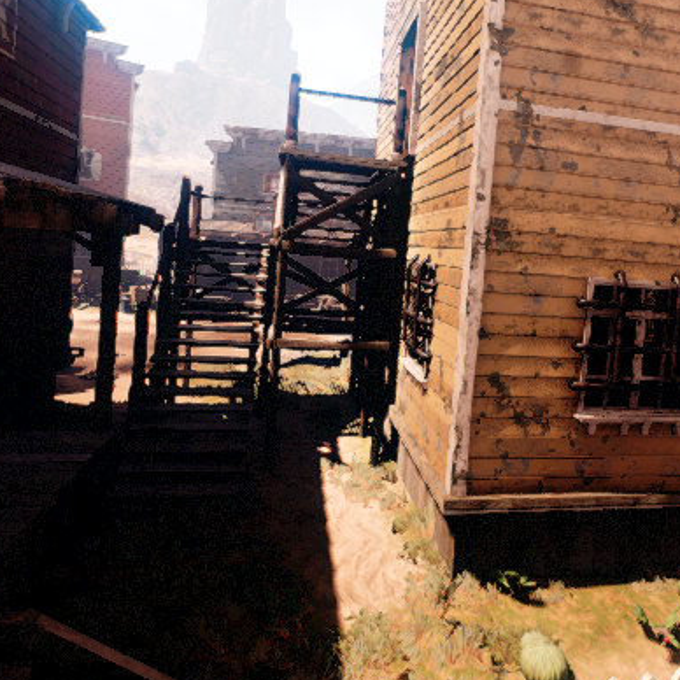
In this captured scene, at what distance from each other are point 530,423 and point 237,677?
3.38 meters

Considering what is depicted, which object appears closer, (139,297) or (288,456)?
(288,456)

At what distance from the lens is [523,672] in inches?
189

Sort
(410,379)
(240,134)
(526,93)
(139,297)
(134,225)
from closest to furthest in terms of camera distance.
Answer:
(526,93) < (134,225) < (410,379) < (139,297) < (240,134)

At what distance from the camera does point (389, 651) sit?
5.24 metres

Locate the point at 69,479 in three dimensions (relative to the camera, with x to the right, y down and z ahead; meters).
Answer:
(-2.54, 1.28, 6.13)

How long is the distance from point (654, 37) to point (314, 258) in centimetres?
2372

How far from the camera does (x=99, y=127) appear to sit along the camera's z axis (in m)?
29.9

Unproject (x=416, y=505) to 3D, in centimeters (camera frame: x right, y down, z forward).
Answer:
(110, 218, 784)

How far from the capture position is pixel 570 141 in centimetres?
531

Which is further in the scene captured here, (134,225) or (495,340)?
(134,225)

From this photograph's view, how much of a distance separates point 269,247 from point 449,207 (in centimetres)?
539

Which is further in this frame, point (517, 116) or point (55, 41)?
point (55, 41)

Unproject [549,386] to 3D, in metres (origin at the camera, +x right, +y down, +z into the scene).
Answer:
(2.23, 0.47, 5.74)

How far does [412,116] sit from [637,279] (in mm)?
4334

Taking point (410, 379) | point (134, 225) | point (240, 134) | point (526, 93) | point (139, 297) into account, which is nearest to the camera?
point (526, 93)

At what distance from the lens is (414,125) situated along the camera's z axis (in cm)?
820

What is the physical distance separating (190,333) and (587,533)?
907 centimetres

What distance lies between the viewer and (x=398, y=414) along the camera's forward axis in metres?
8.56

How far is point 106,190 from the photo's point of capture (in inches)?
1205

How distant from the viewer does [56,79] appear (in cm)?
946

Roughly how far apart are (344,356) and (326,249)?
812cm

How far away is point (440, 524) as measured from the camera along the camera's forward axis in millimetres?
6604
